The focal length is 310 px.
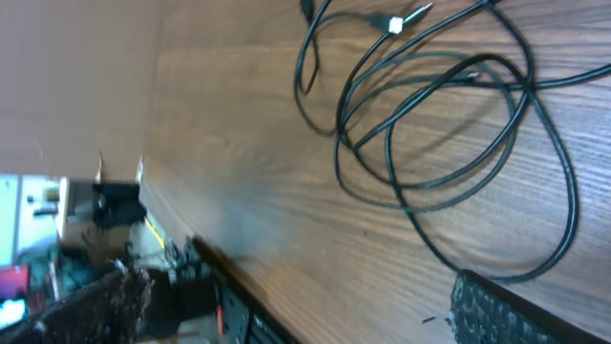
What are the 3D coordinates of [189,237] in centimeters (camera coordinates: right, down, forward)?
(-22.2, 13.2, 60.8)

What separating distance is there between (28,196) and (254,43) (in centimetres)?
377.0

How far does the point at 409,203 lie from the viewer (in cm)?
28.7

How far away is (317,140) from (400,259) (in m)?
0.166

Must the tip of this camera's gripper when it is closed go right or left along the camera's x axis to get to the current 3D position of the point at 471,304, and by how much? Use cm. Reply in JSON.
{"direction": "right", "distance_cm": 4.7}

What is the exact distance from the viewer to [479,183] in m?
0.244

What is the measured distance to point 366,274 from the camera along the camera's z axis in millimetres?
318

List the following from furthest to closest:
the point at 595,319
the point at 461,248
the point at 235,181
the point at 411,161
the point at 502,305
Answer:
the point at 235,181, the point at 411,161, the point at 461,248, the point at 595,319, the point at 502,305

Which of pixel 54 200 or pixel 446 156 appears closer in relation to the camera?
pixel 446 156

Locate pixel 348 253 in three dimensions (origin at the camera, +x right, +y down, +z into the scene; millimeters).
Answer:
(50, 90, 336)

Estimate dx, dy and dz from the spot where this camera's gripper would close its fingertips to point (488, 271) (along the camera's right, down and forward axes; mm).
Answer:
(143, 43, 142)

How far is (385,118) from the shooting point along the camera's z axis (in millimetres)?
310

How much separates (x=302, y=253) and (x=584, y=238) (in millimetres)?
272

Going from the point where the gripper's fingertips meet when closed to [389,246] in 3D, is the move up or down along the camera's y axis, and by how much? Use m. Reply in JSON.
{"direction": "down", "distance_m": 0.038}

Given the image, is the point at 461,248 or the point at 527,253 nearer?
the point at 527,253

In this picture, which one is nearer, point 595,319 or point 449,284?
point 595,319

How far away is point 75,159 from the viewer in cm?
79.8

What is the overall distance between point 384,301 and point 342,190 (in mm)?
120

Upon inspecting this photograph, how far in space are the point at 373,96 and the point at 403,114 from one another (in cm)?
4.5

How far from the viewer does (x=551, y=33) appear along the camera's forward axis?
215 millimetres

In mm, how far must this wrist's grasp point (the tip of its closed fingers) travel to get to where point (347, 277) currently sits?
259

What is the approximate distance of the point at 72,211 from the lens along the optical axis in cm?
333.6

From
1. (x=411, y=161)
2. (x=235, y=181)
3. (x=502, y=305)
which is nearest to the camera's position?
(x=502, y=305)

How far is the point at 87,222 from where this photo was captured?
3.521 metres

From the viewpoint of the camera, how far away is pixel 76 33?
0.744 metres

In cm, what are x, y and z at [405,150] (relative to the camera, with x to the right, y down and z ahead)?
(9.7, -1.9, 29.3)

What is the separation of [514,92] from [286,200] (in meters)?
0.277
